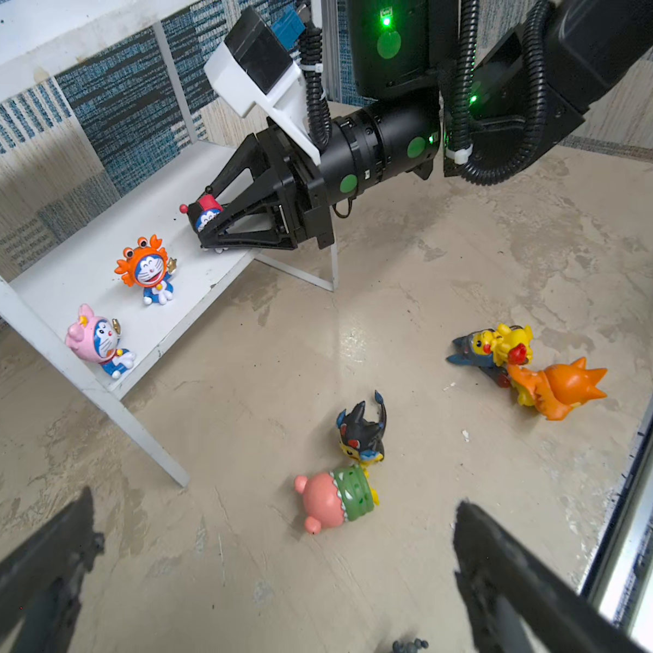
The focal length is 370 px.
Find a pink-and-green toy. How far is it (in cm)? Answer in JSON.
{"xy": [338, 493], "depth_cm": 30.3}
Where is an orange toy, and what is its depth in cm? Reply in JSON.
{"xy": [559, 388], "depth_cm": 32.6}
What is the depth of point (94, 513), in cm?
37.3
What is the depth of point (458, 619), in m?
0.272
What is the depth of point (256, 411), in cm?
40.8
